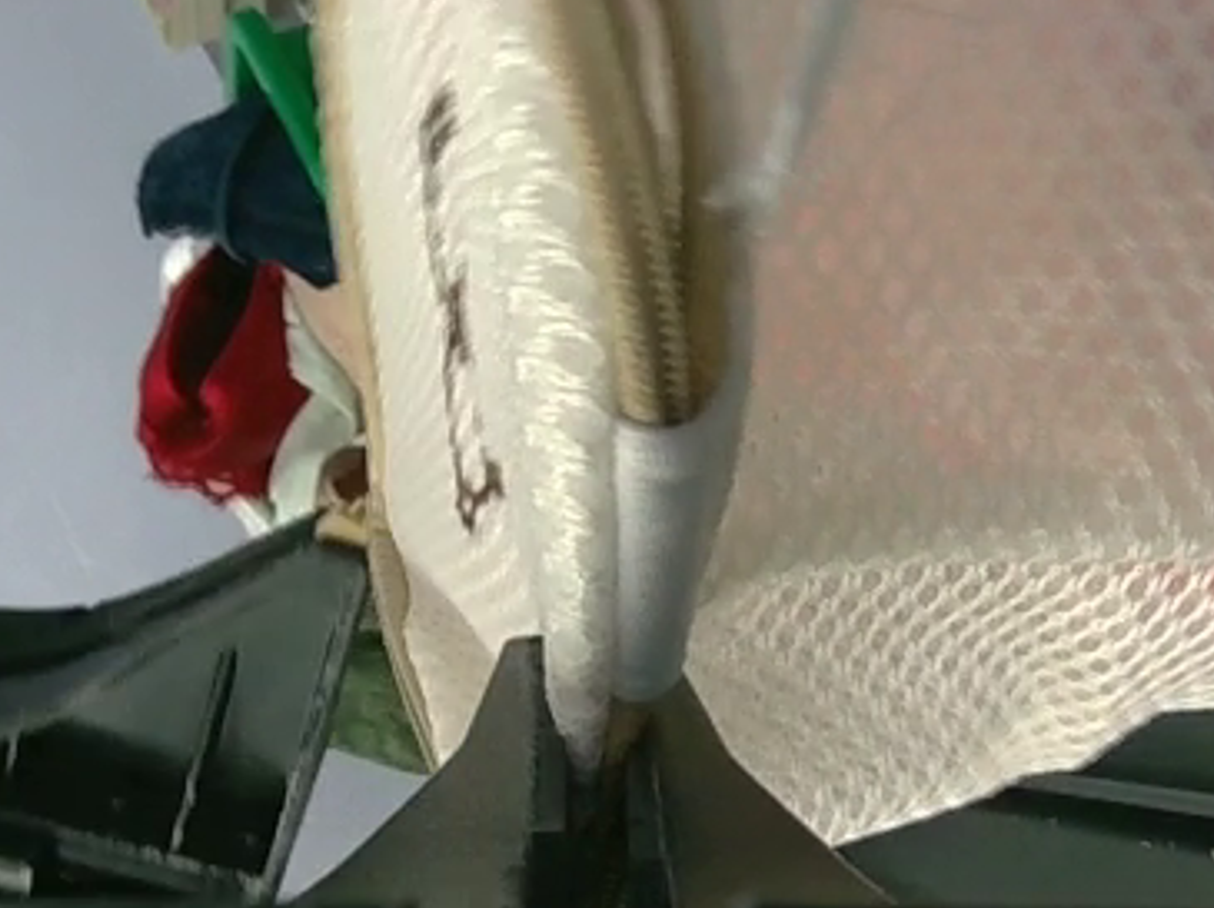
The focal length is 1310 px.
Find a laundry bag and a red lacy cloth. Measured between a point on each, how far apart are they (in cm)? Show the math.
Laundry bag: at (1052, 390), depth ≈ 13.6 cm
Red lacy cloth: at (224, 394), depth ≈ 55.8 cm
Gap in the image plane ≈ 21.7 cm
Depth gap = 55.8 - 13.6 = 42.2 cm
Distance = √(gap in the image plane² + depth gap²) = √(21.7² + 42.2²) = 47.5 cm
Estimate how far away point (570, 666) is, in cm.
11.1
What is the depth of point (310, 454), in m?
0.58
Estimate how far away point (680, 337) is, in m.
0.10
